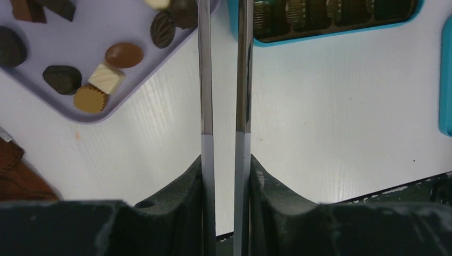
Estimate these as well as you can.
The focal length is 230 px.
Which half of the photo would you search to find the white tag near (5, 136), left or right?

left

If the gripper must move toward the chocolate near (162, 26), should it shift left or right in this view?

left

A puck slides from the lilac tray near (112, 21) horizontally toward the left border of the image. Will it go over the image's central vertical line?

no

Would shifting the white tag near (5, 136) a little to the left in the picture bring it closer to the chocolate near (162, 26) there?

no

